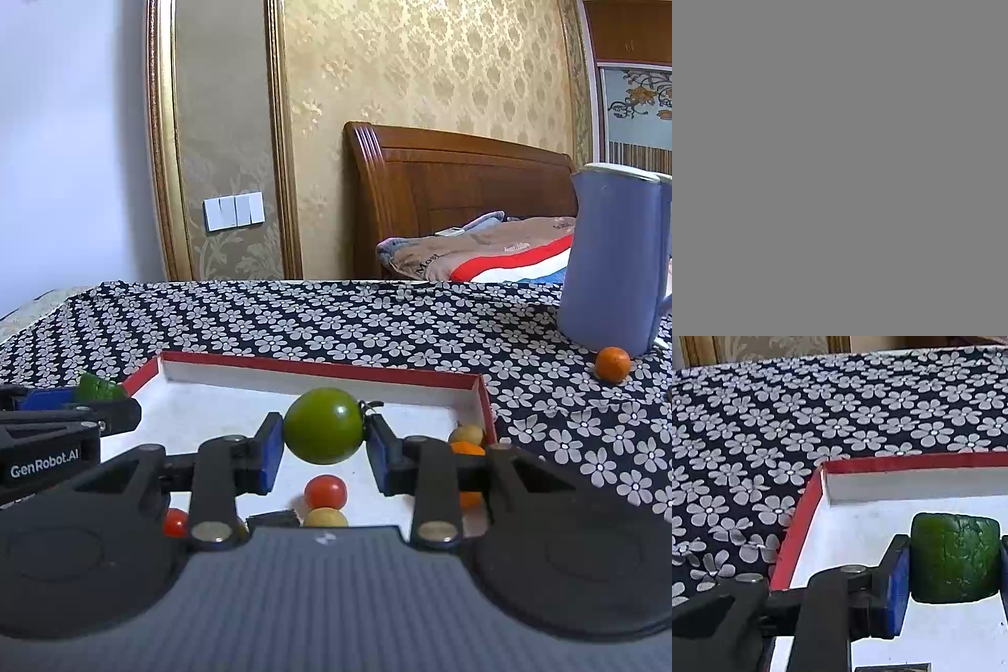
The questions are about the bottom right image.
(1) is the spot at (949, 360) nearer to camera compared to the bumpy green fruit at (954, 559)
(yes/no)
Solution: no
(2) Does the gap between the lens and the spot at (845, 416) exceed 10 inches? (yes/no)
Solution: yes
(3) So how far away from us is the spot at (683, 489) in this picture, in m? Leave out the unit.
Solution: 0.405
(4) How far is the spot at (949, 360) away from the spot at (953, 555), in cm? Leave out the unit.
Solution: 49.7
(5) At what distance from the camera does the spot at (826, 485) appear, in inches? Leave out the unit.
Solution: 13.2
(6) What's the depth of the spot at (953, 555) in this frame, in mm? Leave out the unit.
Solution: 139
